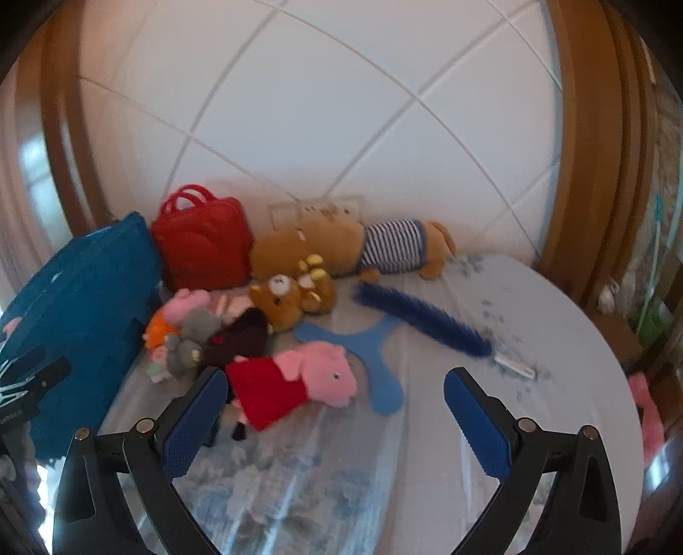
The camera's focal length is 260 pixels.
(1) what's the real distance the spot at (x=189, y=403) to the dark maroon plush at (x=243, y=337)
In centimetres, please. Leave out the unit.
Solution: 39.3
(2) how far the red handbag at (x=205, y=243) from the small brown bear at (x=282, y=299)
In centimetres, please. Leave out the unit.
Solution: 26.4
(3) closer one? the patterned tablecloth at (x=299, y=491) / the dark maroon plush at (x=243, y=337)
Solution: patterned tablecloth
(4) Tell me the distance between the camera and the red handbag at (x=205, y=243). In centimetres, please. Leave out the unit.
Solution: 58.2
(5) The small brown bear at (x=282, y=299) or the striped shirt at (x=395, y=246): which one is farther away from the camera?
Solution: striped shirt
